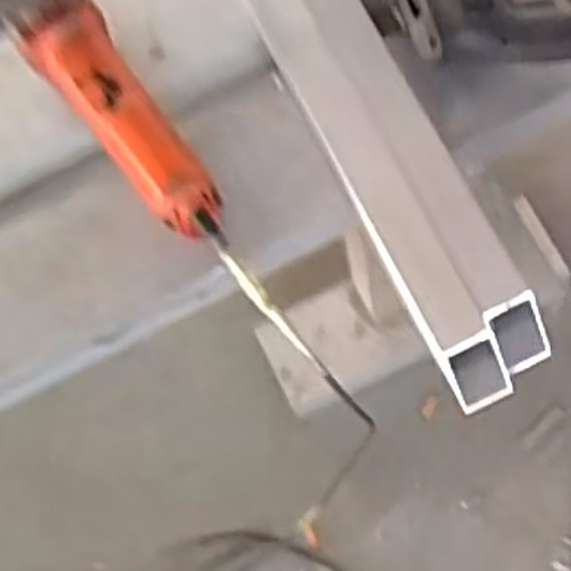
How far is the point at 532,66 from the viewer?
0.794 metres

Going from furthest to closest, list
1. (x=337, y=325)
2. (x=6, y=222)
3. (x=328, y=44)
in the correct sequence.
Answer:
(x=337, y=325), (x=6, y=222), (x=328, y=44)

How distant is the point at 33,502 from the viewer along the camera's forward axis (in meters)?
1.248

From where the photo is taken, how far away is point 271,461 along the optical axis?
1.229 m

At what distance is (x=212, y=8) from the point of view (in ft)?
2.874

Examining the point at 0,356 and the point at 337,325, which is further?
the point at 337,325

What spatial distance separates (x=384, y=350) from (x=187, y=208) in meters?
0.495

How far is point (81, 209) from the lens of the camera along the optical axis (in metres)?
0.849

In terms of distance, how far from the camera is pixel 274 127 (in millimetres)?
873

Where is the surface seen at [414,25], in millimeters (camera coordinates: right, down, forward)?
(105, -209, 792)

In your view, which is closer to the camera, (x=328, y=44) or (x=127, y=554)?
(x=328, y=44)

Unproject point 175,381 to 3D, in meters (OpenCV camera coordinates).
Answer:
(-0.143, 0.128, 1.286)

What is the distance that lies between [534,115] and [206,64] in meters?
0.290

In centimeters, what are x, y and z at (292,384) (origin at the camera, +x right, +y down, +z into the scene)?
(0.9, 12.2, 117.9)

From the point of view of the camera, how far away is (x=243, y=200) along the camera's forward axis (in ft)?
2.749

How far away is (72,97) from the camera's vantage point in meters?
0.805

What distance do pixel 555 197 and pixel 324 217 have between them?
1.779 ft

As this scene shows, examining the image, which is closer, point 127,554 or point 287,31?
point 287,31

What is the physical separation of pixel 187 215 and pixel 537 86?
0.308m

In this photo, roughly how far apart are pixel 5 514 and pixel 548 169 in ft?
2.728

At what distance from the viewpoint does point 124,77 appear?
0.801 metres

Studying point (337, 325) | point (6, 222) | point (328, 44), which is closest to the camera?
point (328, 44)

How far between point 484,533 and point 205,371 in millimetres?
418
